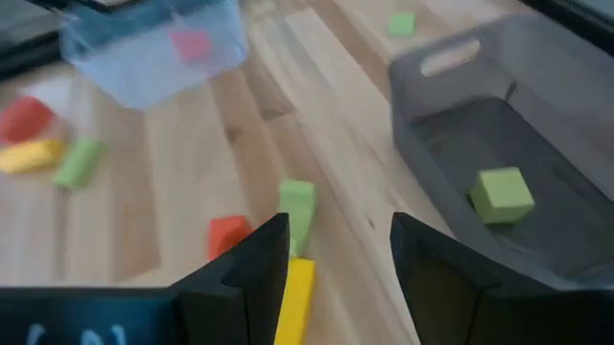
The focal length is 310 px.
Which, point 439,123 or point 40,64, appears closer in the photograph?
point 439,123

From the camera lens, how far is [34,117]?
38.0cm

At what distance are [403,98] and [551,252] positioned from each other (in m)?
0.165

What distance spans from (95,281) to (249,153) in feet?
0.585

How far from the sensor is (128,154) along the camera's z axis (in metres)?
0.346

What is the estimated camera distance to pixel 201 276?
6.3 cm

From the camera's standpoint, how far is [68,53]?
1.075ft

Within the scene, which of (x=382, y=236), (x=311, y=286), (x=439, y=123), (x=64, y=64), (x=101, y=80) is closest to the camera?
(x=311, y=286)

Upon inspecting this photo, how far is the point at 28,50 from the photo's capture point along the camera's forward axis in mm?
473

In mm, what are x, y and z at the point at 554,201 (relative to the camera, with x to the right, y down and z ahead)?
(197, 23, 248)

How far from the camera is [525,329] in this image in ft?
0.155

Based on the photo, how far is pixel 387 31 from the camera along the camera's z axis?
395mm

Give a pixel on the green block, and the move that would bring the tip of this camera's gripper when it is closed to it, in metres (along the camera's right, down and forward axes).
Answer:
(296, 204), offset (-0.022, 0.007, 0.151)

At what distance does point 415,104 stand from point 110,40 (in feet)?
1.341

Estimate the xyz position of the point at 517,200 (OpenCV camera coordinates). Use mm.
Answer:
(147, 19, 220)

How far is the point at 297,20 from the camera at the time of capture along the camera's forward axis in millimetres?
438

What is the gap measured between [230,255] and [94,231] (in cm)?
29.8
